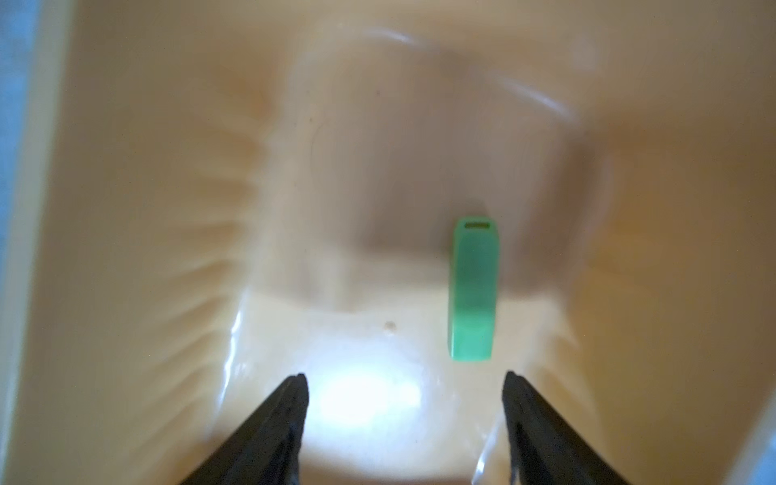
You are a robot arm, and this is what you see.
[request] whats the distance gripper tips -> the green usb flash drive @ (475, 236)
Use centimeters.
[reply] About 6.3 cm.
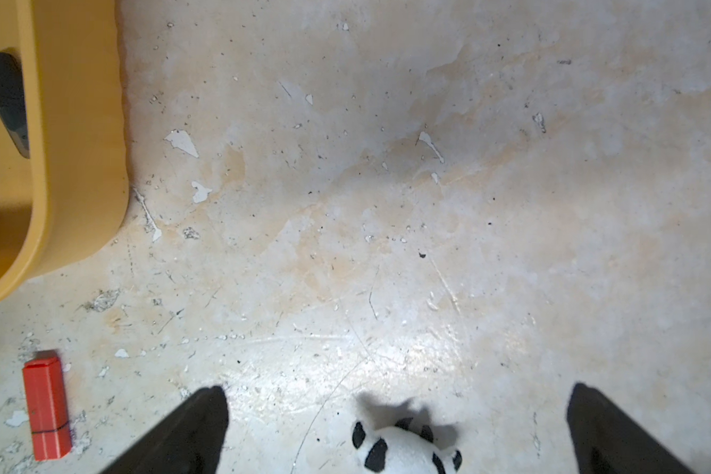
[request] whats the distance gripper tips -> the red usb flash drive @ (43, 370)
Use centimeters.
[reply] About 23.2 cm.
